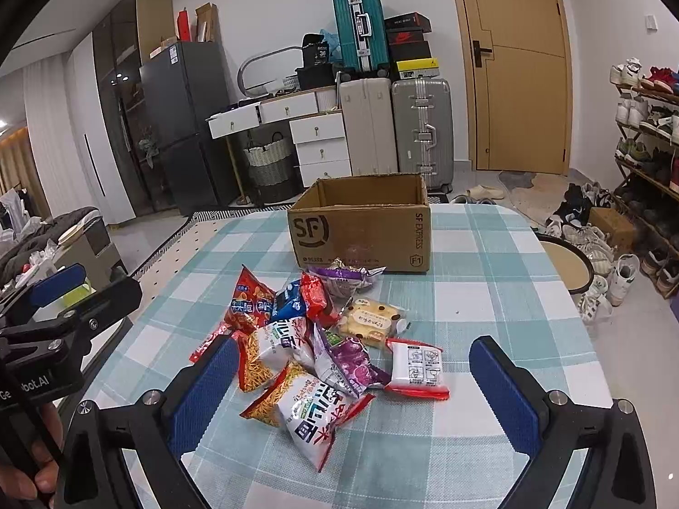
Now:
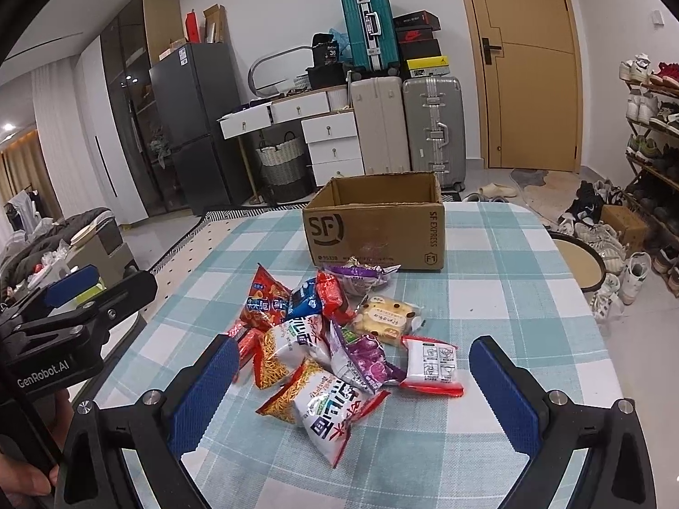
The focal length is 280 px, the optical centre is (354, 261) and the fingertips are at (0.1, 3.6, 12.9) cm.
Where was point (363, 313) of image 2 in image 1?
[348, 315]
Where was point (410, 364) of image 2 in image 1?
[395, 367]
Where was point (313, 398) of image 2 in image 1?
[297, 402]
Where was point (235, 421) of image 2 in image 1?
[219, 424]
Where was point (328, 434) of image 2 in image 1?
[313, 438]
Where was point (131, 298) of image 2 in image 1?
[113, 307]
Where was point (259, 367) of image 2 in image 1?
[243, 370]
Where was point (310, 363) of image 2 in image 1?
[293, 366]
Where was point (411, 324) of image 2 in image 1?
[396, 326]
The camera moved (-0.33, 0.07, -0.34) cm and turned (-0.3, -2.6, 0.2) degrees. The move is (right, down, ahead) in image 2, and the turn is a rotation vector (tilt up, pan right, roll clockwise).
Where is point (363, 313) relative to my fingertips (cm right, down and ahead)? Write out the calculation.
Match in image 1: (348, 315)
Lens distortion: small
Corrected for the turn = (348, 315) rotated by (0.3, 2.6, -0.2) degrees = (361, 313)
Disparity in x = 361 - 363 = -2 px, too small to triangulate
Depth ~ 37.0 cm
Right of the camera = (x - centre x) * depth / focal length = (363 - 354) * 37.0 / 280 = 1.2 cm
Down from the camera = (y - centre y) * depth / focal length = (313 - 261) * 37.0 / 280 = 6.9 cm
From the fingertips = (right, down, depth) - fingertips = (1.2, 6.9, 37.0) - (0.1, 3.6, 12.9) = (1.1, 3.3, 24.1) cm
Would the fingertips close on that exact spot? no
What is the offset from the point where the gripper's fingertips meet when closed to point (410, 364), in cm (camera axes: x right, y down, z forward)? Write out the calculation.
Match in image 1: (395, 367)
Lens distortion: small
Corrected for the turn = (395, 367) rotated by (0.3, 2.6, -0.2) degrees = (408, 366)
Disparity in x = 408 - 410 = -2 px, too small to triangulate
Depth ~ 27.7 cm
Right of the camera ~ 6.0 cm
Down from the camera ~ 10.9 cm
From the fingertips = (right, down, depth) - fingertips = (6.0, 10.9, 27.7) - (0.1, 3.6, 12.9) = (5.9, 7.3, 14.8) cm
Would the fingertips close on that exact spot? no
